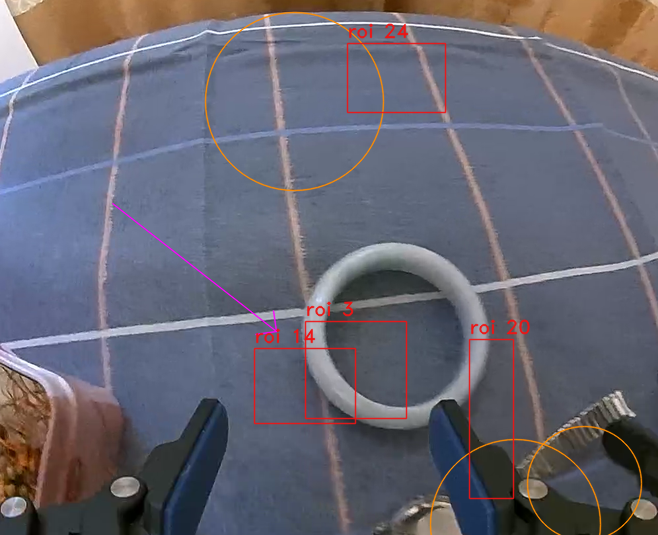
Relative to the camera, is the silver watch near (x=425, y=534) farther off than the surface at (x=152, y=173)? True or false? False.
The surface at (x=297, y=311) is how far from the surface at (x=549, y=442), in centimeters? 12.1 cm.
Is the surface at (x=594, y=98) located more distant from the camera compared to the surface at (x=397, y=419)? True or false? True.
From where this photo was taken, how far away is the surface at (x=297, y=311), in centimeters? 16.1 cm.
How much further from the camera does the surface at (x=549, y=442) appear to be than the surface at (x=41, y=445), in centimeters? 2.6 cm.
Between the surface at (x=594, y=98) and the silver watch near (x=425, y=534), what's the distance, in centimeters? 29.0 cm.
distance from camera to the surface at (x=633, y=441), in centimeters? 10.4 cm.
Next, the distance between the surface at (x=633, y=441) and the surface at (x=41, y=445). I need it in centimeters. 22.0 cm.
